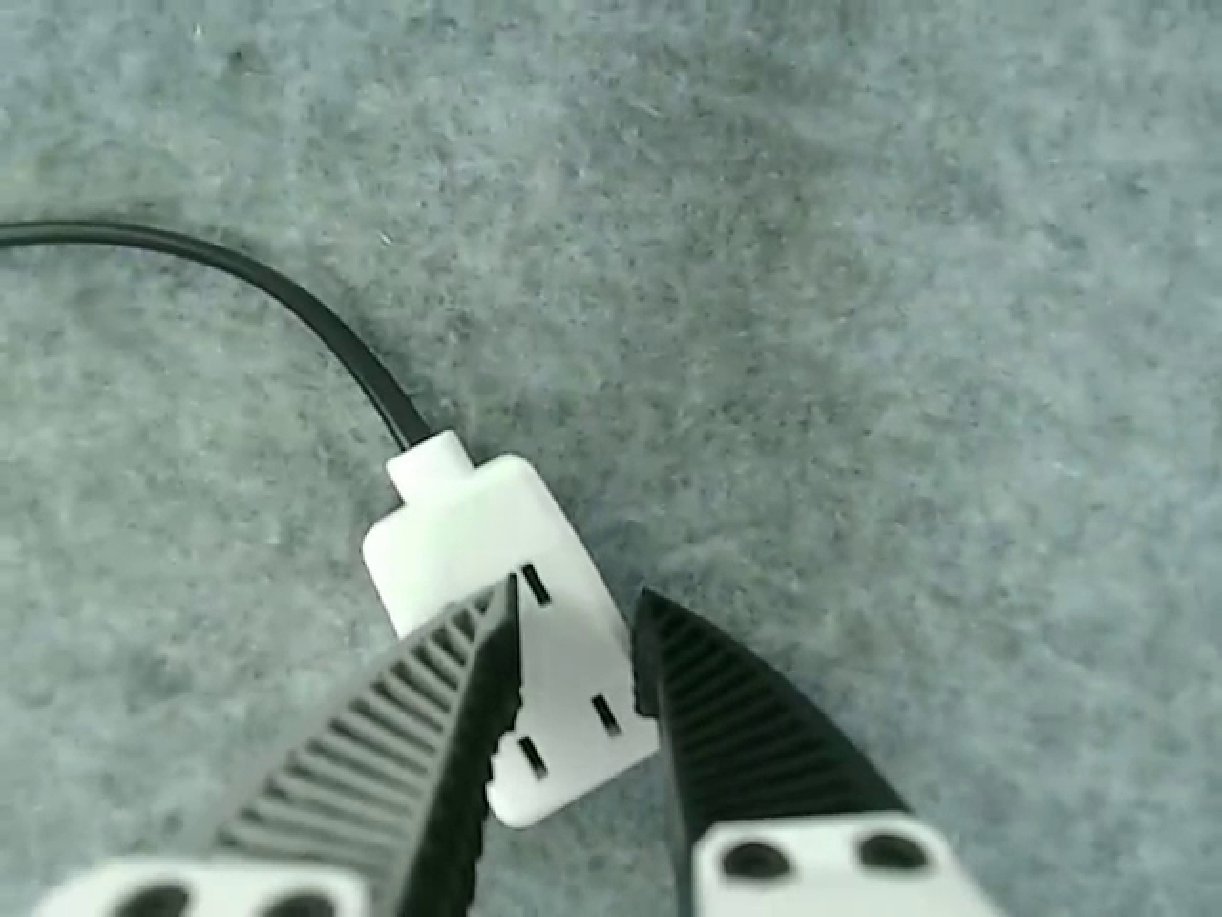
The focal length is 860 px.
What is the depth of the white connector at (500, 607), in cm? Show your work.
True size ≈ 5.8 cm
Opposite edges: (414, 447), (597, 787)
Size in the image = √((597 - 414)² + (787 - 447)²) = 386 px
Distance = focal length × true size / size in the image = 860 × 5.8 / 386 = 12.9 cm
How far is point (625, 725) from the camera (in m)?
0.129
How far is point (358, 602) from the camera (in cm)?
13.7
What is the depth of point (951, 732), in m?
0.155
